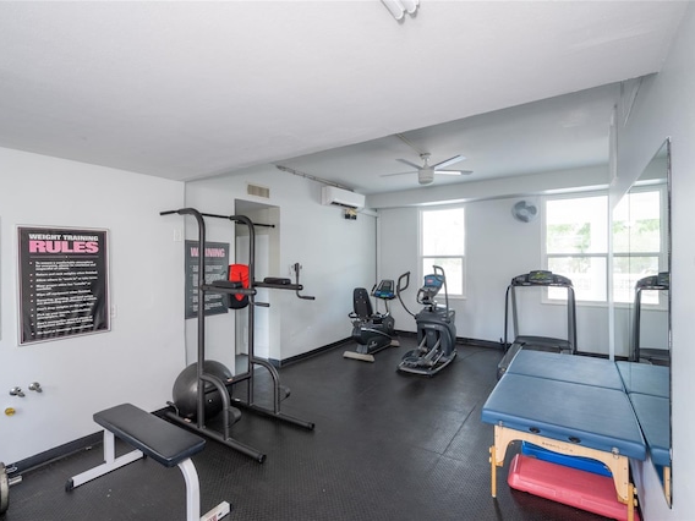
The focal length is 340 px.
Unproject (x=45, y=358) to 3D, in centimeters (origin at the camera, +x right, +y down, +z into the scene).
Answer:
(-229, 75, 256)

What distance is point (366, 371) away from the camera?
15.2ft

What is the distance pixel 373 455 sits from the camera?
2.63 meters

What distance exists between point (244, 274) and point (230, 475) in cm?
154

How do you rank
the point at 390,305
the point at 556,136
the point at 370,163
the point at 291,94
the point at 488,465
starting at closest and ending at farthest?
the point at 291,94
the point at 488,465
the point at 556,136
the point at 370,163
the point at 390,305

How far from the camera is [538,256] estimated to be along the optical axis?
539 centimetres

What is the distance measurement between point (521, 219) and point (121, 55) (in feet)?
18.2

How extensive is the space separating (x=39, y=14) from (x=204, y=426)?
2.97 meters

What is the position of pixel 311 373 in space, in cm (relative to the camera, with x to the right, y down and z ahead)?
(-48, 151, 453)

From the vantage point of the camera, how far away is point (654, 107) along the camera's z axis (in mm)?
1665

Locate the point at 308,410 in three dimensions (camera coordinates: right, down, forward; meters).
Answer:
(-0.39, 1.52, 3.42)

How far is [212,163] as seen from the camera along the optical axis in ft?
9.49

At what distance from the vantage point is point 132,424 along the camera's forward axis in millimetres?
2096

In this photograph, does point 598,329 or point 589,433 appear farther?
point 598,329

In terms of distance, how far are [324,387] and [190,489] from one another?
238 cm

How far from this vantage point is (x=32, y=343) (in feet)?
8.18

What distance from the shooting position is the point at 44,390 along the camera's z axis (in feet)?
8.38

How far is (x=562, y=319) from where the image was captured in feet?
17.2

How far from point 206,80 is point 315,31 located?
633mm

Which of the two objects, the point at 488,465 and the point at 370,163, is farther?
the point at 370,163

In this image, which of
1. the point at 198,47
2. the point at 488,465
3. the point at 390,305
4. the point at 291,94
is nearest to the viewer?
the point at 198,47

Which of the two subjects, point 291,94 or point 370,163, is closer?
point 291,94

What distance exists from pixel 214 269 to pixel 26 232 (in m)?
1.61
